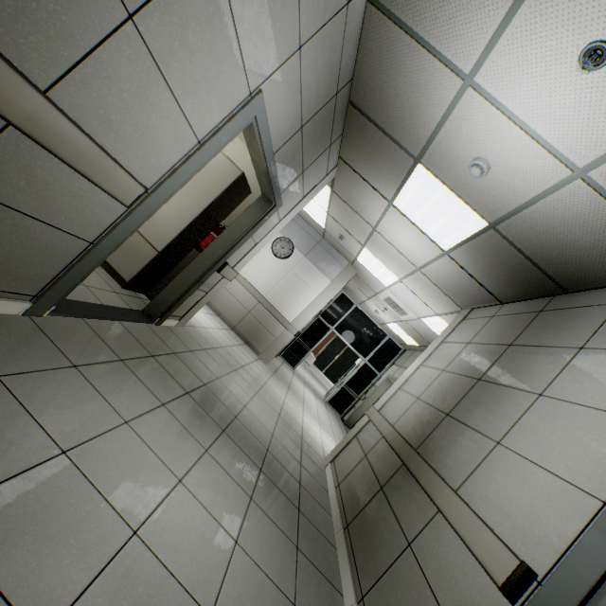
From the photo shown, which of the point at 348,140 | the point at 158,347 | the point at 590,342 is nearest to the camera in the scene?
the point at 590,342

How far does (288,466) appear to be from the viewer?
11.2 ft

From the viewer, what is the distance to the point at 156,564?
4.42 ft

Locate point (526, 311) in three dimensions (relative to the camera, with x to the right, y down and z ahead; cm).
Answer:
(250, 9, 339)

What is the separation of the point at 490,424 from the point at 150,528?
247cm

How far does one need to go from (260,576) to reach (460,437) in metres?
1.87

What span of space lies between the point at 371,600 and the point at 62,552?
199 cm

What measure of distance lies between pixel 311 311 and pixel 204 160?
18.4 feet

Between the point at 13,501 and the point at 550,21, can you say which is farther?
the point at 550,21

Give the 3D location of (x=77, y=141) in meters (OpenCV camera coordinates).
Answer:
(-1.05, -0.75, 1.41)

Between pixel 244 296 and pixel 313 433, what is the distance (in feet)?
12.1

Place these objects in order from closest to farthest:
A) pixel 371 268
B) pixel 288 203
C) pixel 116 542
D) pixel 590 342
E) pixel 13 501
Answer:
pixel 13 501, pixel 116 542, pixel 590 342, pixel 288 203, pixel 371 268

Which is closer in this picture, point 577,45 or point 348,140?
point 577,45

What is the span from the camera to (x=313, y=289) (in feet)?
25.2

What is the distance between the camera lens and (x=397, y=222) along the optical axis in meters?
4.40

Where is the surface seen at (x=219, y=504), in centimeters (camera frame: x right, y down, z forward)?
(-55, 133, 200)

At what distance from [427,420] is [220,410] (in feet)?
7.28

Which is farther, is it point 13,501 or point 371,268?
point 371,268

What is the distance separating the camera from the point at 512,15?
1.72m

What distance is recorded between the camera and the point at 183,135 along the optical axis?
1911mm

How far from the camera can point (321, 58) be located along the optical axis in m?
2.38

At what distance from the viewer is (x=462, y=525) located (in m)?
1.89

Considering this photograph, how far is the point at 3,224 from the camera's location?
58.1 inches
